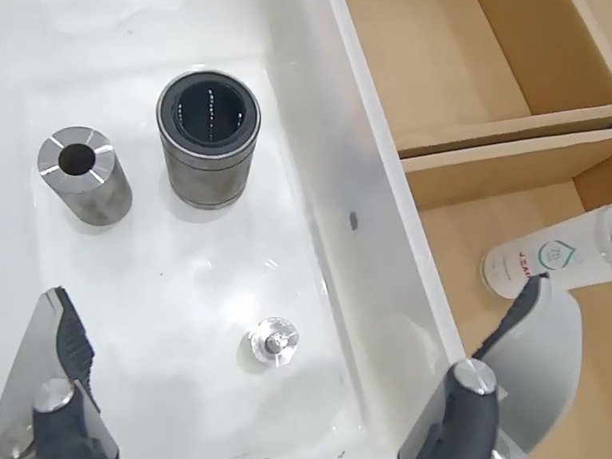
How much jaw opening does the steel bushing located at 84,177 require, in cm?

4 cm

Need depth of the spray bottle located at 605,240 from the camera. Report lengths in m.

0.18 m

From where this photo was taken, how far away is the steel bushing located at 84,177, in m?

0.19 m

